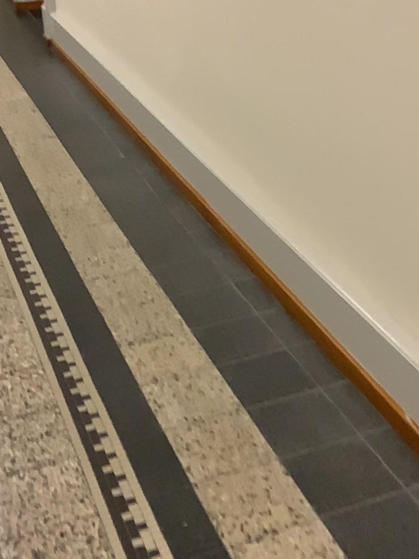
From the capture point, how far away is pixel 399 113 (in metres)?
2.00

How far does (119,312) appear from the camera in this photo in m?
2.78

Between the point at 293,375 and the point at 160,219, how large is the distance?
3.39 feet

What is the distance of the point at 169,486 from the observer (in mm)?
2096

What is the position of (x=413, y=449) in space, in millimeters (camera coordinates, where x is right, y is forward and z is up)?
(444, 2144, -369)

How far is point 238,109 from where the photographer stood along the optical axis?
114 inches

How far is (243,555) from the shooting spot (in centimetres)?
190

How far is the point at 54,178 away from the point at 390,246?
1.84 metres

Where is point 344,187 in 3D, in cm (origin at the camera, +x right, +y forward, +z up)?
(33, 233, 22)

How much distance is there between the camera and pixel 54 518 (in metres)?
2.03

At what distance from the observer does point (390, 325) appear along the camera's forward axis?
2.23 m

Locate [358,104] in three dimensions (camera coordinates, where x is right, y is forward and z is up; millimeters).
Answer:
(336, 2167, 394)

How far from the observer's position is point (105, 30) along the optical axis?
15.0 feet

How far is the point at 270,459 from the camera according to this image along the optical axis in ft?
7.06
